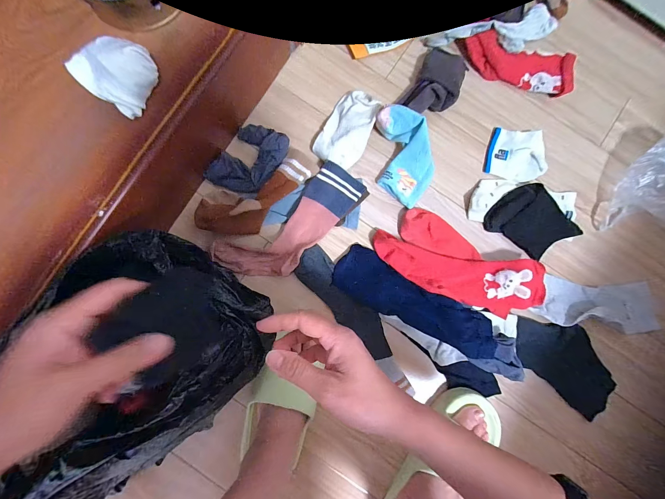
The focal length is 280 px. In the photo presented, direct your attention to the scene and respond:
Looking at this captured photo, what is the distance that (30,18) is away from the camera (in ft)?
1.220

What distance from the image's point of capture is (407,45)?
0.530m

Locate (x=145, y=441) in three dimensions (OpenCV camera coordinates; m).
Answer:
(-0.207, 0.212, 0.314)

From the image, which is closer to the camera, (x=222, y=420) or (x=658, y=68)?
(x=222, y=420)

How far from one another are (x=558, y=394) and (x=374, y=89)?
638mm

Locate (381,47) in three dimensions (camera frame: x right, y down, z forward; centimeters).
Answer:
(9.0, -37.3, 52.5)

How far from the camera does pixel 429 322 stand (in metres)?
0.466

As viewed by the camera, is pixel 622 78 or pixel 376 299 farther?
pixel 622 78

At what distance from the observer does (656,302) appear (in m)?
0.575

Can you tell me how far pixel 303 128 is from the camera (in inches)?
20.24

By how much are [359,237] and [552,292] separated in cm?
35.1

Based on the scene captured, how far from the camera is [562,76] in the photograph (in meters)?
0.498

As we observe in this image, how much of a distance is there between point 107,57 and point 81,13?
0.516ft

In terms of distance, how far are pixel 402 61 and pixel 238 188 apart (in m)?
0.383

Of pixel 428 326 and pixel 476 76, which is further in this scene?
pixel 476 76

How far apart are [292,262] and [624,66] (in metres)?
0.733

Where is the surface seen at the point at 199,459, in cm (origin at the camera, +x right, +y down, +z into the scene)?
(-21.3, 33.6, 45.5)

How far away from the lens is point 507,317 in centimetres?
48.4

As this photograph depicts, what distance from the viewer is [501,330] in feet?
1.583

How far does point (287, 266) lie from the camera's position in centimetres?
47.2

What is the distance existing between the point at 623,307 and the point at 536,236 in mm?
193
